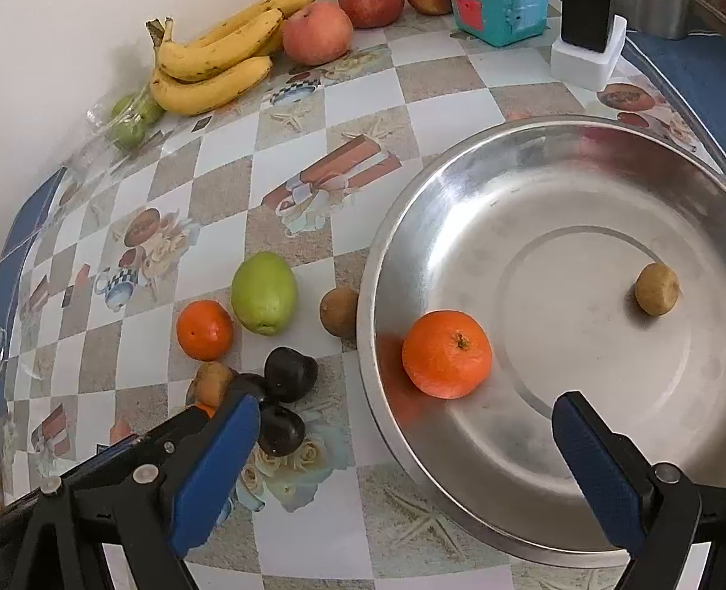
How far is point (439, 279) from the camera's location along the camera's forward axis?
19.9 cm

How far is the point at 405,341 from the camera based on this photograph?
0.549ft

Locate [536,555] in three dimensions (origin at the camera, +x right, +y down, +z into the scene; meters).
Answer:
(0.064, 0.102, 0.108)

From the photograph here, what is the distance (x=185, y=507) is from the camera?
0.07 meters

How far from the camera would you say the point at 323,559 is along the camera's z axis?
0.16m

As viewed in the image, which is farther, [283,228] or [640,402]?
[283,228]

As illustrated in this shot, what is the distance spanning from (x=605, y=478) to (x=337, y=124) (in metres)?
0.29

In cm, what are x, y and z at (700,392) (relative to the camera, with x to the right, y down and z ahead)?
(17.2, 5.2, 13.0)

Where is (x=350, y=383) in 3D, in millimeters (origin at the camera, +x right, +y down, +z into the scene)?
(-7, 47, 196)

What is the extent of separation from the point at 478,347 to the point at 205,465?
0.388ft

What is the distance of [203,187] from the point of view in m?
0.30

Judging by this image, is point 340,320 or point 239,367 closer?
point 340,320

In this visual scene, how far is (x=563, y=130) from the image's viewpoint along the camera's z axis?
18.5cm

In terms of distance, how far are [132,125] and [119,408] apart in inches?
13.44

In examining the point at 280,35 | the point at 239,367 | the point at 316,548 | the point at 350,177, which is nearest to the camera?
the point at 316,548

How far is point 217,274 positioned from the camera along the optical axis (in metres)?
0.26

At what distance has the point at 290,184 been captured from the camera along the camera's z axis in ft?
0.88

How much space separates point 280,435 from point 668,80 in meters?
0.41

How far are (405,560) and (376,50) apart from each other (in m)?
0.41

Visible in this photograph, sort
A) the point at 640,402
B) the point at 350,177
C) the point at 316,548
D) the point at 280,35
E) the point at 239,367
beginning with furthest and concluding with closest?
1. the point at 280,35
2. the point at 350,177
3. the point at 239,367
4. the point at 316,548
5. the point at 640,402

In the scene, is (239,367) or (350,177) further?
(350,177)

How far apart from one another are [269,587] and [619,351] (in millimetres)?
230

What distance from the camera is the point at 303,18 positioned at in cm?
29.8
